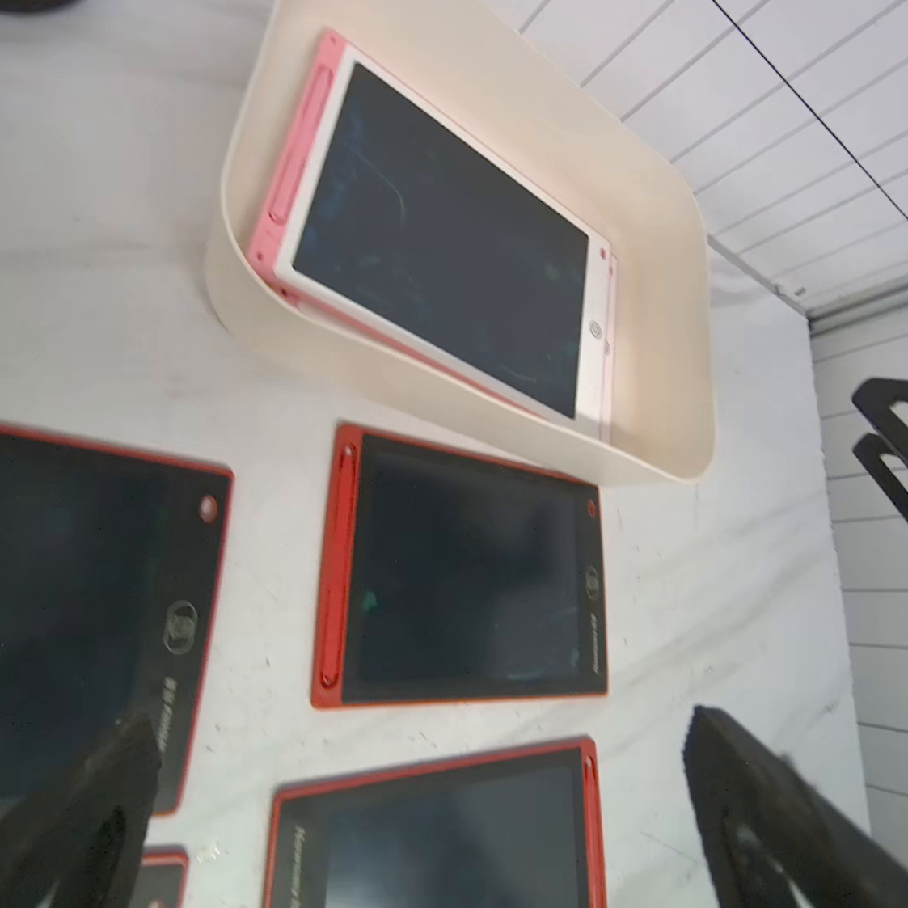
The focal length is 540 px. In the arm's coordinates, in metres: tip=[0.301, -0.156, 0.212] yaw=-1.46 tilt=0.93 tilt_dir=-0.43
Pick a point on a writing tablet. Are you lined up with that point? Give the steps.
Writing tablet: at (459, 599)
Spot straight below the gripper: (170, 649)
Error right in the image: about 0.164 m
Error up in the image: about 0.020 m
Image right, in the arm's axes = (cos(yaw), sin(yaw)) = (cos(-1.46), sin(-1.46)) = (0.111, -0.994)
Image up, in the arm's axes = (-sin(yaw), cos(yaw)) = (0.994, 0.111)
Move = error right * image right + error up * image up = 0.164 * (0.111, -0.994) + 0.020 * (0.994, 0.111) = (0.038, -0.161) m
New position = tip + move = (0.301, -0.156) + (0.038, -0.161) = (0.339, -0.317) m
Length of the move = sqrt(0.038^2 + (-0.161)^2) = 0.165 m
Lined up (within 0.02 m)? 0.165 >= 0.02, so no
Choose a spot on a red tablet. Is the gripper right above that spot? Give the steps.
Red tablet: at (475, 829)
Spot straight below the gripper: (170, 649)
Error right in the image: about 0.174 m
Error up in the image: about -0.098 m
Image right, in the arm's axes = (cos(yaw), sin(yaw)) = (cos(-1.46), sin(-1.46)) = (0.111, -0.994)
Image up, in the arm's axes = (-sin(yaw), cos(yaw)) = (0.994, 0.111)
Move = error right * image right + error up * image up = 0.174 * (0.111, -0.994) + (-0.098) * (0.994, 0.111) = (-0.078, -0.184) m
New position = tip + move = (0.301, -0.156) + (-0.078, -0.184) = (0.223, -0.340) m
Length of the move = sqrt((-0.078)^2 + (-0.184)^2) = 0.200 m
Lined up (within 0.02 m)? 0.200 >= 0.02, so no
